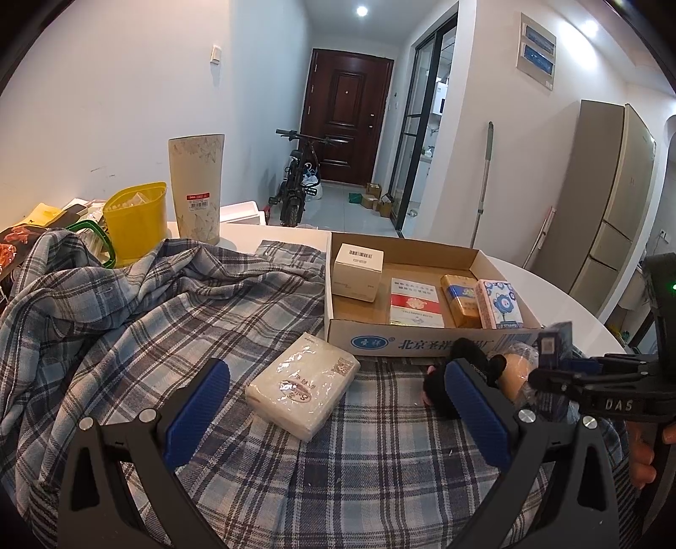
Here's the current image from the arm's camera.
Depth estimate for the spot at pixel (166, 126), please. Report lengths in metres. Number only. 0.661
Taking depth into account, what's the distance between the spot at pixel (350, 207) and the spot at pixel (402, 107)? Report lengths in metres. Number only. 1.471
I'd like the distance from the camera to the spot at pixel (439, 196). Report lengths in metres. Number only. 1.388
